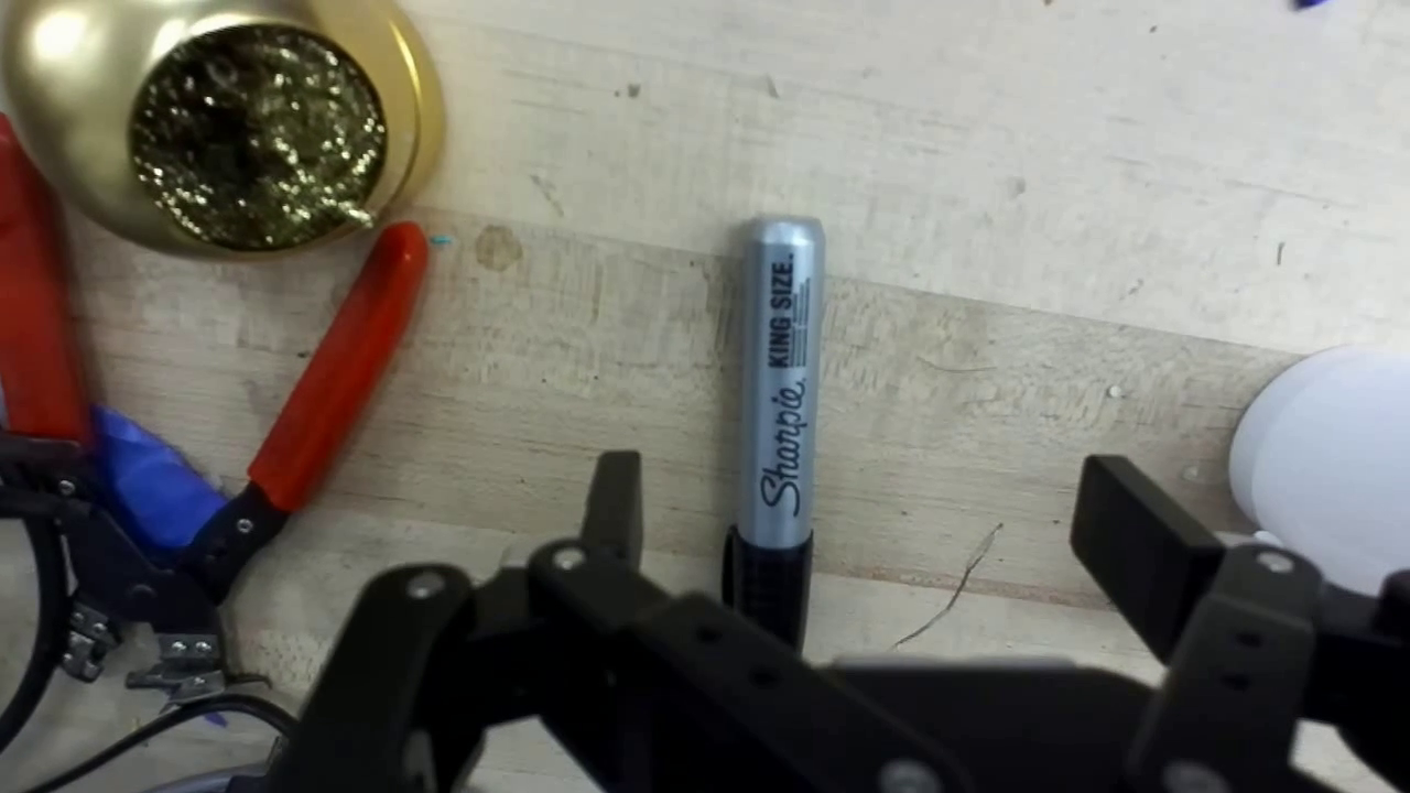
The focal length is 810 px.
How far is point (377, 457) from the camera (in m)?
0.23
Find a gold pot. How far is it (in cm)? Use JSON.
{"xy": [90, 51], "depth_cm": 13.5}
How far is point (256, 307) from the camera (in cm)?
21.8
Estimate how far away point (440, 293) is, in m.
0.22
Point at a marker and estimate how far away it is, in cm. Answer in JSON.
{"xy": [771, 535], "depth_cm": 22.4}
